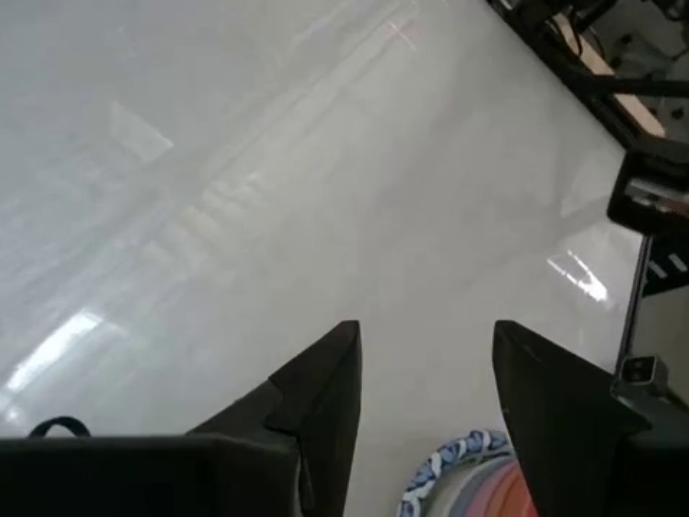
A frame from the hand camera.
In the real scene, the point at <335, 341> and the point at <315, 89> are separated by 0.448 meters, point to point.
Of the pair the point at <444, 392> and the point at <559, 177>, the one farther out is the point at <559, 177>.
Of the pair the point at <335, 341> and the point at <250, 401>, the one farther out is the point at <335, 341>.
